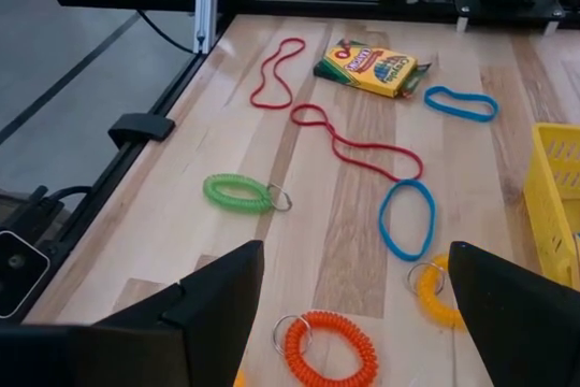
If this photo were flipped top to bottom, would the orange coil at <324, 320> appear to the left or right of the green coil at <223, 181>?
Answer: right
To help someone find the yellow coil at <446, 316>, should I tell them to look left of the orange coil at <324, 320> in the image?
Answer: no
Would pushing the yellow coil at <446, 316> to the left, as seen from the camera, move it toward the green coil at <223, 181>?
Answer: yes
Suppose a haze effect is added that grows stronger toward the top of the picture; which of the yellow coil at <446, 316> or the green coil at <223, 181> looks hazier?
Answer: the green coil
